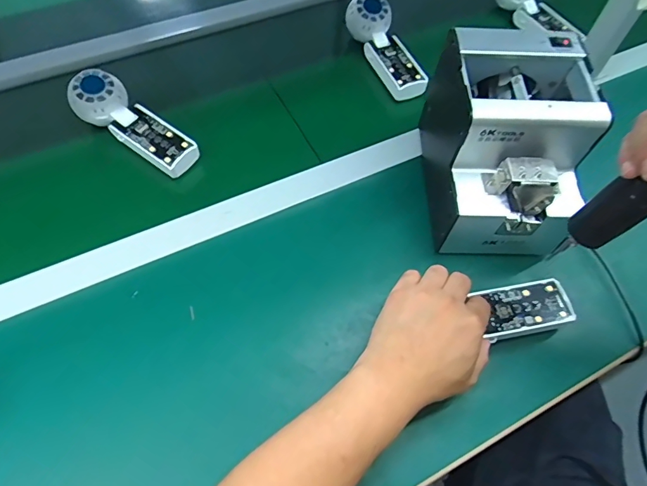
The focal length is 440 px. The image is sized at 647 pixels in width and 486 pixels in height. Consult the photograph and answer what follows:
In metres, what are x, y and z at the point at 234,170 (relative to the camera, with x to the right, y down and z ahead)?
(-0.131, -0.106, 0.640)

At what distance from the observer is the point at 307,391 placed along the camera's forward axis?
1.328ft

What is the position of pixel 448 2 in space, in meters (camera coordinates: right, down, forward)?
(0.241, -0.461, 0.838)

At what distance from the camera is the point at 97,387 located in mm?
392

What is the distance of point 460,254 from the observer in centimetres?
46.7

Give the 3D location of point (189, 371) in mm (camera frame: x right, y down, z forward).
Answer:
(-125, 120, 408)

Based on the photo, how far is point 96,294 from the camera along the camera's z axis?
1.395 feet

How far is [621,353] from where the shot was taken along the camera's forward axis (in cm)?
43.1

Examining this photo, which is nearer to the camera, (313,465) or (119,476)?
(313,465)

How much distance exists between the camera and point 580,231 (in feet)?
1.142

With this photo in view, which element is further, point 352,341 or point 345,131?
point 345,131

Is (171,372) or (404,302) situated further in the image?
(171,372)

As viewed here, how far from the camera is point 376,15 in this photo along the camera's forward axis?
23.58 inches

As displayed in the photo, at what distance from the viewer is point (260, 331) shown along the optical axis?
1.396 feet

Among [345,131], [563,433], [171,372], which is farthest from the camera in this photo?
[345,131]

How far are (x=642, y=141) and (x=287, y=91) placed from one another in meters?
0.516

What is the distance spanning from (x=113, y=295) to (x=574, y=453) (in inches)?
22.47

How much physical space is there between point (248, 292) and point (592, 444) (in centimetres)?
47.7

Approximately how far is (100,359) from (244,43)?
51.0cm

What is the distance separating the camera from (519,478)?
54.9 centimetres

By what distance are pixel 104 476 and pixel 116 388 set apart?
7.0 centimetres

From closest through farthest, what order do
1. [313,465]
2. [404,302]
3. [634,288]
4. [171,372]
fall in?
[313,465] < [404,302] < [171,372] < [634,288]

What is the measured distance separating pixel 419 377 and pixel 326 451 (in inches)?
3.49
